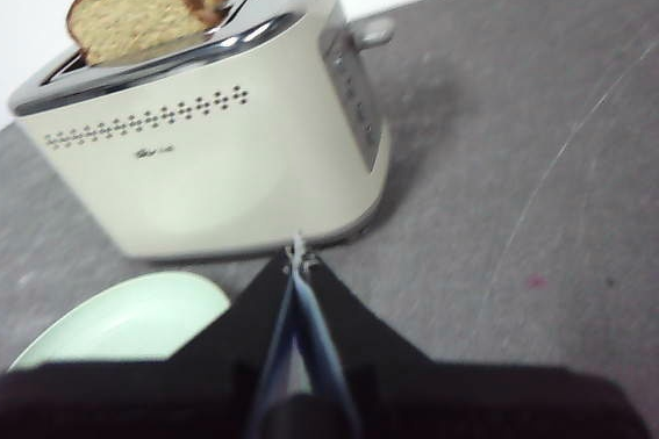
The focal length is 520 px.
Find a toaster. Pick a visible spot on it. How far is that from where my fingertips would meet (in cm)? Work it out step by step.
Where the fingertips would meet: pixel (295, 259), depth ≈ 13.4 cm
Toaster: pixel (231, 137), depth ≈ 33.8 cm
Forward = object depth - fingertip depth = 33.8 - 13.4 = 20.4 cm
Right of the fingertips ≈ -4.2 cm
Down from the fingertips ≈ -3.9 cm
Straight-line distance = √(forward² + right² + down²) = √(20.4² + (-4.2)² + (-3.9)²) = 21.2 cm
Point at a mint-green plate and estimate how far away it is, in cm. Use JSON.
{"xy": [145, 316], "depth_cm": 40.7}
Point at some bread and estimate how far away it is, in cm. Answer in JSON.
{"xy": [130, 12], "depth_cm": 34.7}
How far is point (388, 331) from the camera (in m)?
0.090
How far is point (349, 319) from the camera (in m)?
0.092
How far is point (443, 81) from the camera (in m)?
0.530
